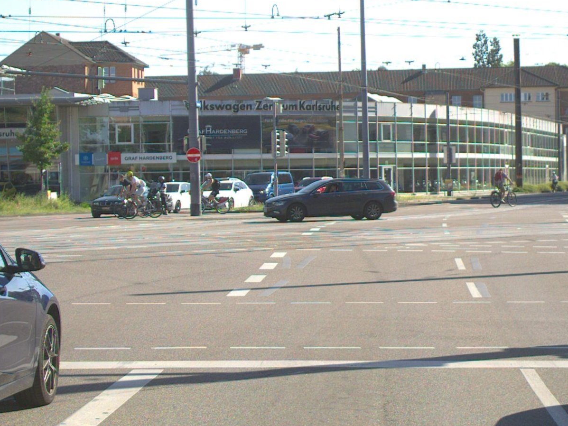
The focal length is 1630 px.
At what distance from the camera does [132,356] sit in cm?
1430

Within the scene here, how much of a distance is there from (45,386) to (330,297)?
1112cm

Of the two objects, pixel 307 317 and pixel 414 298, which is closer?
pixel 307 317

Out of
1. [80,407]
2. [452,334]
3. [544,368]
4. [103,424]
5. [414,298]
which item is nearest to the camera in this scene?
[103,424]

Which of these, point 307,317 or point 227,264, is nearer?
point 307,317

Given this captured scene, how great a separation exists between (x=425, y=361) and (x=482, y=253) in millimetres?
18026

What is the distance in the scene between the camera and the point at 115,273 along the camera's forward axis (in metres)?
26.5

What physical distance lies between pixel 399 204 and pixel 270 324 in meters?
39.5

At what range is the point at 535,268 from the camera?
1096 inches

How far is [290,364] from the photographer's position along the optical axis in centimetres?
1384

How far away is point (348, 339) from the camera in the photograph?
52.3 feet

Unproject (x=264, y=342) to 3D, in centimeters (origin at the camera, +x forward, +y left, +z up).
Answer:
(1564, 19, -124)

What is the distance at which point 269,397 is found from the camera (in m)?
11.7

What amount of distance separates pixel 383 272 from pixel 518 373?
13.9 meters

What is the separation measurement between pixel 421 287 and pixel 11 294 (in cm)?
1470

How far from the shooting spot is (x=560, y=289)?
23574mm

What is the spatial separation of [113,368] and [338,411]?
3.03m

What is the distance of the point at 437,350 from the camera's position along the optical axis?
49.4 feet

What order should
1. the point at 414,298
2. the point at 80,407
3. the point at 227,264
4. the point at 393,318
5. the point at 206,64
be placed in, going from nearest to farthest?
the point at 80,407
the point at 393,318
the point at 414,298
the point at 227,264
the point at 206,64

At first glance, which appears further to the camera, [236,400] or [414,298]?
[414,298]

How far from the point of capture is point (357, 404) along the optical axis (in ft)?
37.4

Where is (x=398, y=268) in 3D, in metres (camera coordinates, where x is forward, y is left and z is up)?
(27.92, -1.97, -0.94)

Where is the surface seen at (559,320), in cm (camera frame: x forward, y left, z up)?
(1841, -312, -121)
